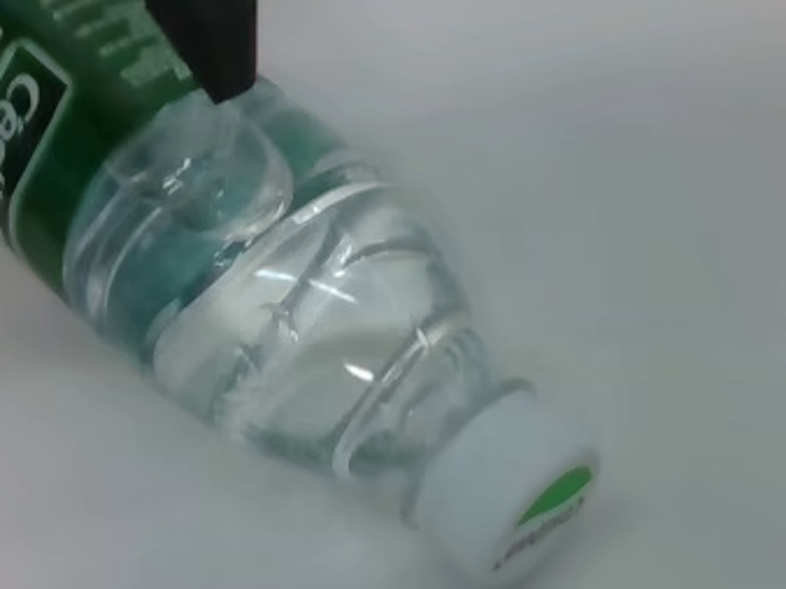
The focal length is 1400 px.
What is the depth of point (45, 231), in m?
0.263
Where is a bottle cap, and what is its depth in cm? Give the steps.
Position in the image: (503, 490)
Opposite edges: (446, 550), (571, 425)
Size in pixels = sqrt((571 - 446)**2 + (550 - 425)**2) = 177 px
Actual size ~ 3.1 cm
Depth = focal length * actual size / size in pixels = 1400 * 3.1 / 177 = 24.5 cm
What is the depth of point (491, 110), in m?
0.330
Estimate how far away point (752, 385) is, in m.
0.292
